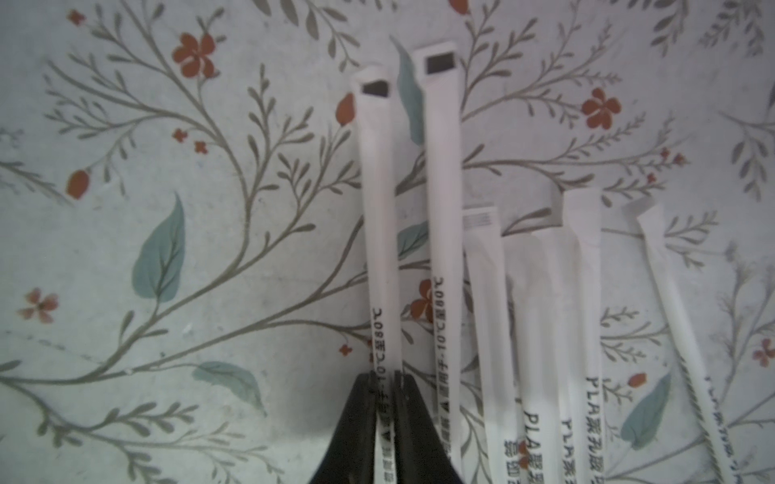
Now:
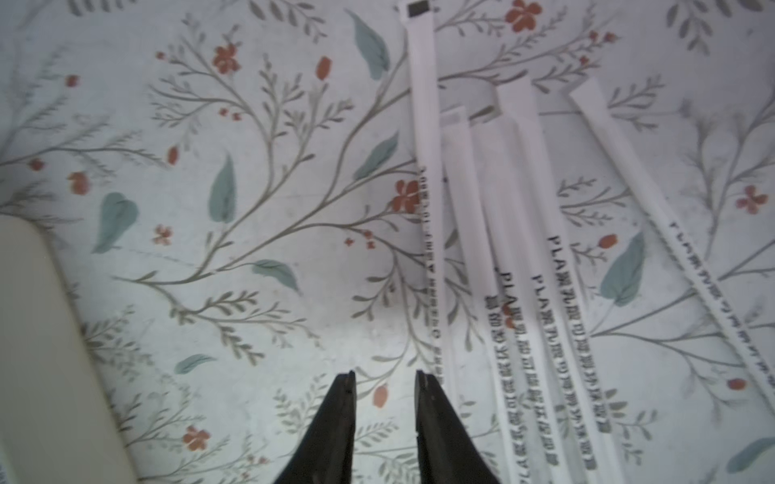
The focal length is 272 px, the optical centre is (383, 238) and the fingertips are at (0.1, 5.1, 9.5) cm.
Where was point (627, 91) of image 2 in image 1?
[684, 222]
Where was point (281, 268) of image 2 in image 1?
[241, 376]
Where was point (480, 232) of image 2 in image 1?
[505, 363]
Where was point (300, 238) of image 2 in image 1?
[276, 338]
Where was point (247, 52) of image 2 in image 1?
[234, 55]
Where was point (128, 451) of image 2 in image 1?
out of view
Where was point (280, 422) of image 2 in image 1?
out of view
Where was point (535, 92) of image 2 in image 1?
[600, 205]
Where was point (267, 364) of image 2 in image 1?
out of view
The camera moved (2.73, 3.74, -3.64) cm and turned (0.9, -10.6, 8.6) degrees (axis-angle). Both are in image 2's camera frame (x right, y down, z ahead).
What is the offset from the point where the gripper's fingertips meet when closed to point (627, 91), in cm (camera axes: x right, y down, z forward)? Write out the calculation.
Match in image 1: (684, 222)
Lens distortion: small
Without the rotation = (684, 222) rotated by (-0.9, 10.6, -8.6) degrees = (818, 161)
Parallax in x = 818 - 627 = 191 px
Pixels from centre = 818 - 383 = 435 px
Depth = (focal length * move right - pixels from centre * move ahead) / parallax = (272 * 2.73 - 435 * (-3.64)) / 191 = (742.56 - (-1583.4)) / 191 = 2325.96 / 191 = 12.2 cm
Right of the camera ~ 11.0 cm
Down from the camera ~ -6.2 cm
From the fingertips = (right, down, depth) - fingertips = (11.0, -6.2, 12.2) - (0.1, 5.1, 9.5) = (10.9, -11.3, 2.7) cm
Between the fingers? no
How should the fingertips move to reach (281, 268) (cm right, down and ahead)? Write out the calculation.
Match in image 1: (241, 376)
Lens distortion: small
Without the rotation = (241, 376) rotated by (-0.9, 10.6, -8.6) degrees = (319, 387)
Parallax in y = 387 - 268 = 119 px
Pixels from centre = 387 - 238 = 149 px
Depth = (focal length * move down - pixels from centre * move ahead) / parallax = (272 * 3.74 - 149 * (-3.64)) / 119 = (1017.28 - (-542.36)) / 119 = 1559.64 / 119 = 13.1 cm
Right of the camera = (x - centre x) * depth / focal length = (281 - 383) * 13.1 / 272 = -4.9 cm
Down from the camera = (y - centre y) * depth / focal length = (268 - 238) * 13.1 / 272 = 1.4 cm
From the fingertips = (right, down, depth) - fingertips = (-4.9, 1.4, 13.1) - (0.1, 5.1, 9.5) = (-5.0, -3.7, 3.6) cm
Between the fingers? no
